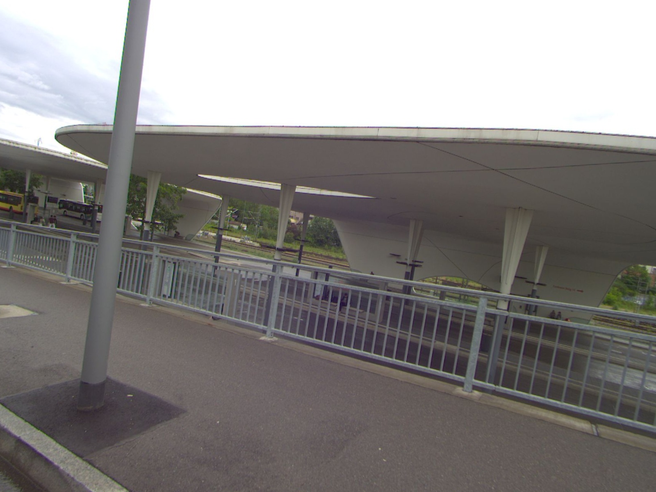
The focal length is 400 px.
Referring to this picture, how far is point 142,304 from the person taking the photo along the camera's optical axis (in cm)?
641

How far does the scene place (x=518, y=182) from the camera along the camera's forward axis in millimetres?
10360

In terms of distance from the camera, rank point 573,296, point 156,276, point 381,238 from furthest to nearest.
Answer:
point 381,238
point 573,296
point 156,276

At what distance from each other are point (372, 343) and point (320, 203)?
35.3 feet

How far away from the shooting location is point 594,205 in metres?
10.7

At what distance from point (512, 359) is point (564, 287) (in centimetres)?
2105

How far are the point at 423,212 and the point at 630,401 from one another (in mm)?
12352

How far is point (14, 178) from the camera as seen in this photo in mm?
68679

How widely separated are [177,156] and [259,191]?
42.2 ft

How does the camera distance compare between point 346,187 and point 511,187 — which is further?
point 346,187

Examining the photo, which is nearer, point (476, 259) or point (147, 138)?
point (147, 138)

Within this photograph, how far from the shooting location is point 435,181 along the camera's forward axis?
11.6m

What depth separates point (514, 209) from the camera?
13332mm

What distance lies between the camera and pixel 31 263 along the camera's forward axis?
8387mm

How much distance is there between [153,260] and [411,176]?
779 centimetres

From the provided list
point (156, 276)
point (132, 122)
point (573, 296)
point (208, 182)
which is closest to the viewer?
point (132, 122)

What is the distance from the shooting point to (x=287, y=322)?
22852 mm

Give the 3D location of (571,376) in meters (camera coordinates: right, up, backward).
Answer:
(12.24, -6.37, -20.63)

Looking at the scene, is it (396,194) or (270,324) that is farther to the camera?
(270,324)

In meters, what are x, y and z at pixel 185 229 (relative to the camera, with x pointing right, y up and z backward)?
(-23.33, 2.58, -65.62)

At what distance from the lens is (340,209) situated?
1112 inches

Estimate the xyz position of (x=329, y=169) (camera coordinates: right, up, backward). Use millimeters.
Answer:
(40, 2338, -13064)

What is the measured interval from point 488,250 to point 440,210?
90.0 feet
